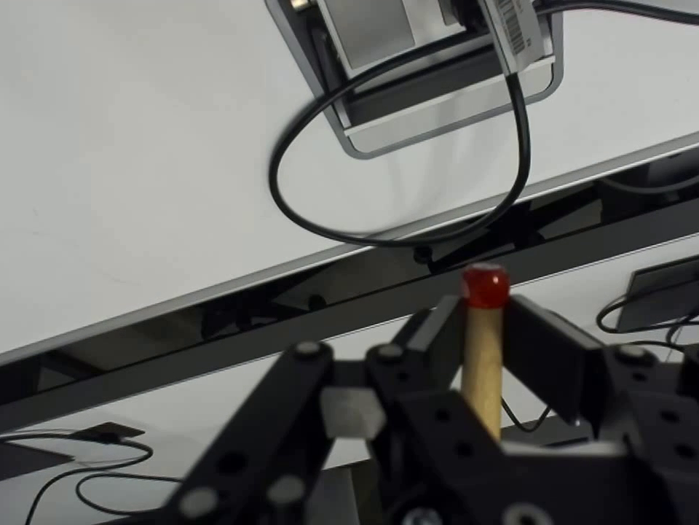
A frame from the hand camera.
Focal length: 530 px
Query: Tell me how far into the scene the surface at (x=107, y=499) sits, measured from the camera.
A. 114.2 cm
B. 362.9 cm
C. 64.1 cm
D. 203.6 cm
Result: A. 114.2 cm
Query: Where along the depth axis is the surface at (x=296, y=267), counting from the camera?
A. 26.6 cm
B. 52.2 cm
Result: B. 52.2 cm
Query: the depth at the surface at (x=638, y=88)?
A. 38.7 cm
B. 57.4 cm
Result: A. 38.7 cm
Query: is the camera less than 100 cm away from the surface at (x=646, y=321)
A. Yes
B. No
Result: A. Yes
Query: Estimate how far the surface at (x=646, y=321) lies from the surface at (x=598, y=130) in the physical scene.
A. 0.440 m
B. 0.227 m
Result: A. 0.440 m
